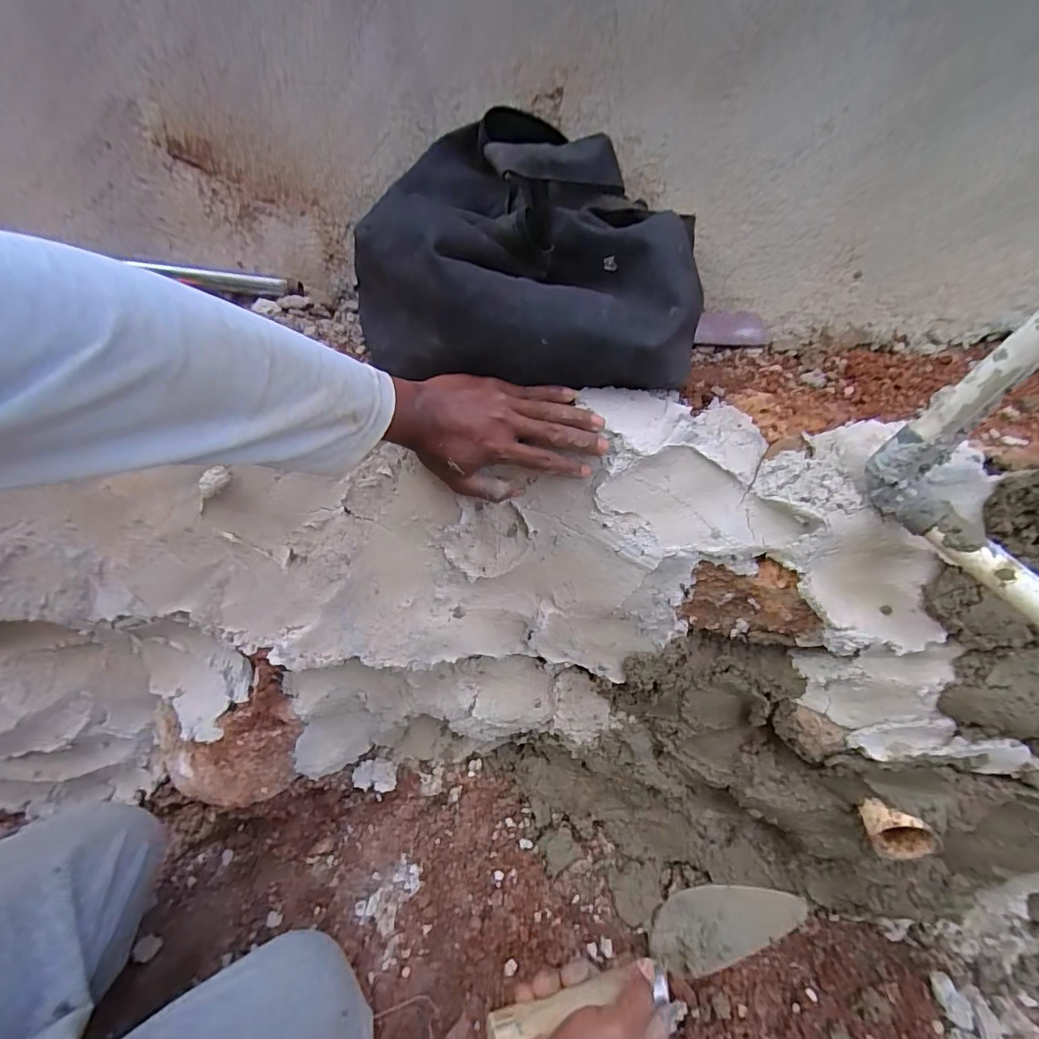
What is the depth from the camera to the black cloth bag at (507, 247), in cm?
48.4
